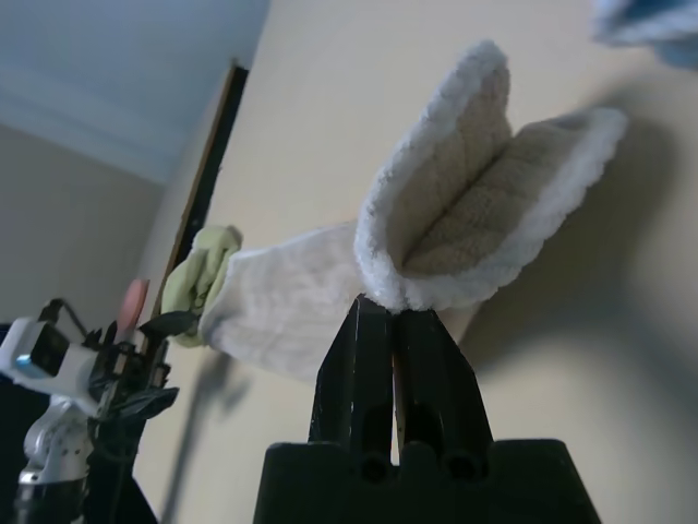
**Question:** Report the depth value at the point at column 644, row 161.
Options: 1.9 centimetres | 7.7 centimetres | 3.8 centimetres | 15.3 centimetres
**Answer:** 15.3 centimetres

**Question:** Ranking the point at column 32, row 350 and the point at column 456, row 412 by distance from the camera, which comes out farther?
Options: the point at column 456, row 412 | the point at column 32, row 350
**Answer:** the point at column 32, row 350

**Question:** What is the distance between the camera and the point at column 517, row 179?
Options: 26.6 centimetres | 13.8 centimetres
**Answer:** 13.8 centimetres

**Question:** Depth to the point at column 216, row 365, please.
Options: 35.4 centimetres | 51.3 centimetres | 24.5 centimetres | 16.9 centimetres
**Answer:** 51.3 centimetres

**Question:** please estimate depth for the point at column 103, row 268
Options: 196.6 centimetres | 301.1 centimetres
**Answer:** 196.6 centimetres

**Question:** Estimate the distance that separates the point at column 517, row 179 and the point at column 644, row 161.
Options: 3.8 centimetres | 2.6 centimetres | 5.6 centimetres
**Answer:** 5.6 centimetres

**Question:** Tell me how far it is between the point at column 538, row 179 and the point at column 456, row 412.
Options: 8.7 centimetres | 4.7 centimetres | 2.6 centimetres | 1.4 centimetres
**Answer:** 8.7 centimetres

